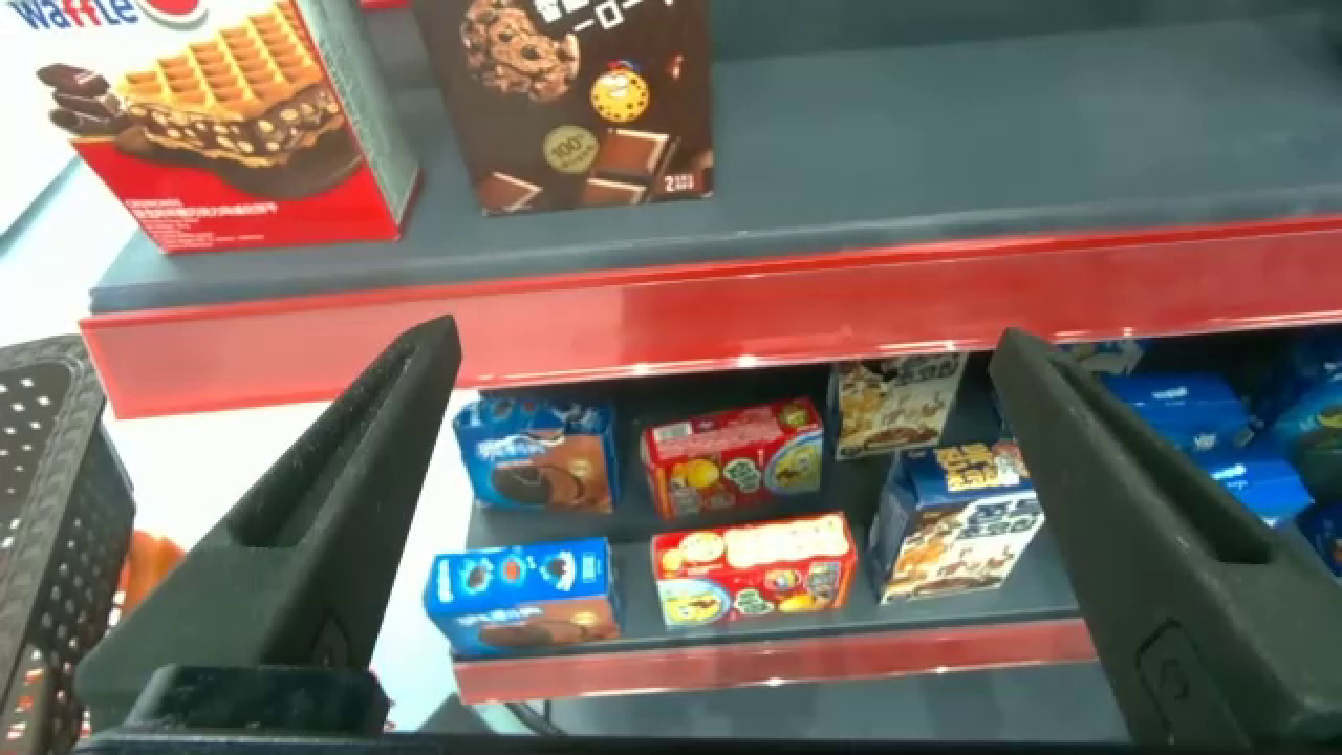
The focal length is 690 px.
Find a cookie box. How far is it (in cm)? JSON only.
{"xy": [525, 596], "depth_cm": 45.5}
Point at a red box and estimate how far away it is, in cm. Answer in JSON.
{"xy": [766, 567], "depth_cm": 46.5}
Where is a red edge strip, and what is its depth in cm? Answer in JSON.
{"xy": [929, 651], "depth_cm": 51.2}
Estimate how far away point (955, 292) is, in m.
0.234
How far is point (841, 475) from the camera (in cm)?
58.5
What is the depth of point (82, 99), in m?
0.197
